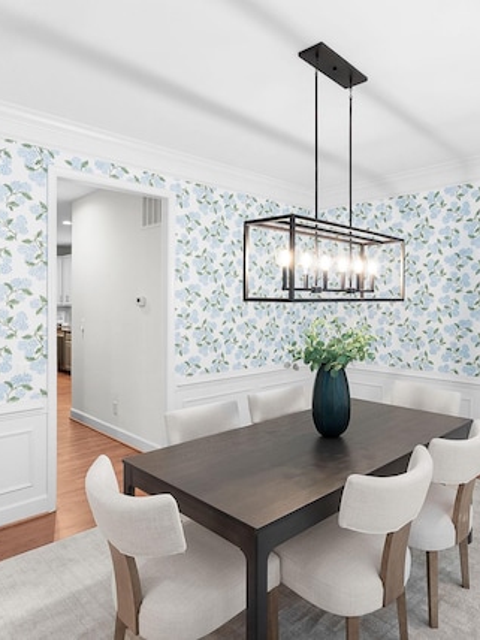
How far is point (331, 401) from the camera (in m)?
2.328
